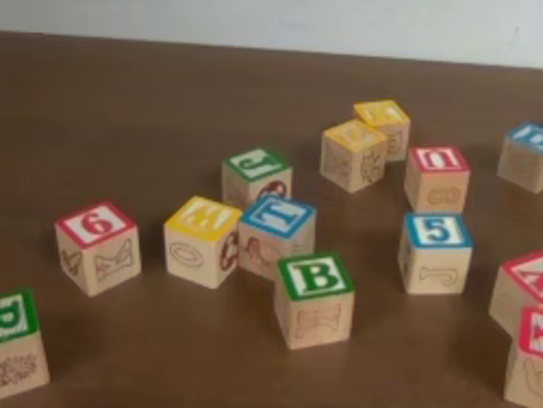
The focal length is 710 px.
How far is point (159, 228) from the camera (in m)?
0.398
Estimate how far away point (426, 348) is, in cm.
33.1
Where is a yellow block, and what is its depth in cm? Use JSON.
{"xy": [207, 220], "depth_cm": 35.6}
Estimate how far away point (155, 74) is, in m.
0.570
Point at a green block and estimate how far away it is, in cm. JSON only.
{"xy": [1, 317], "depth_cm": 29.1}
